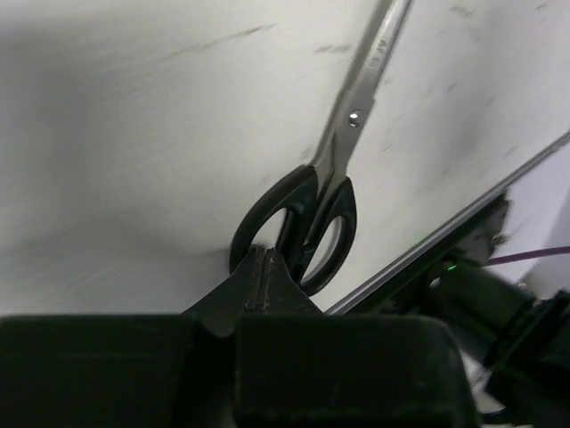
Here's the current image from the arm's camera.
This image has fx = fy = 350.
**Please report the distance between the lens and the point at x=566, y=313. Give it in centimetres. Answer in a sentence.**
The camera is separated from the point at x=566, y=313 by 20.5 centimetres.

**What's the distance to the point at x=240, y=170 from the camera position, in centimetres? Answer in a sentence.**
In this image, the depth of the point at x=240, y=170 is roughly 12.5 centimetres.

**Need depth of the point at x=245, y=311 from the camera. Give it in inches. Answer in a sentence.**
The point at x=245, y=311 has a depth from the camera of 3.2 inches.

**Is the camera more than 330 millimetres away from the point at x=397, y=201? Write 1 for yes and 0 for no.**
0

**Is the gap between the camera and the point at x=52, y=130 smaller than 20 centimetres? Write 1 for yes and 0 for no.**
1

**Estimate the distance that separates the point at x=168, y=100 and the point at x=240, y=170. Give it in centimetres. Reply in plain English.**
Straight-line distance, the point at x=168, y=100 to the point at x=240, y=170: 3.5 centimetres.

